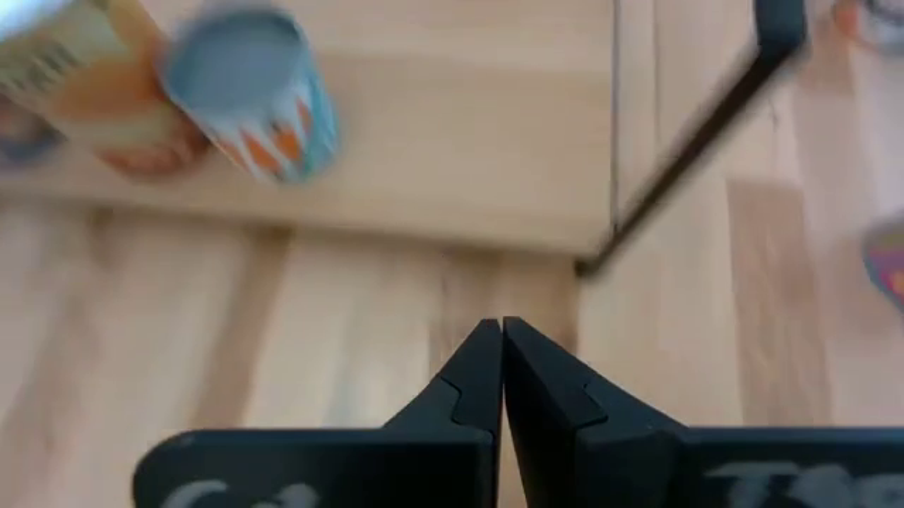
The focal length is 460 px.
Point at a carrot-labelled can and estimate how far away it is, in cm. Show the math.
Location: (240, 76)
Endpoints: (213, 139), (307, 45)
Size in pixels = sqrt((307 - 213)^2 + (139 - 45)^2) = 133 px
True size: about 6.1 cm
Depth = focal length * true size / size in pixels = 460 * 6.1 / 133 = 21.1 cm
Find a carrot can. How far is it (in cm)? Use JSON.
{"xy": [79, 44], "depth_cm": 17.0}
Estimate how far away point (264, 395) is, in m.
0.256
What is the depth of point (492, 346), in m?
0.088
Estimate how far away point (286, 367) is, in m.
0.261
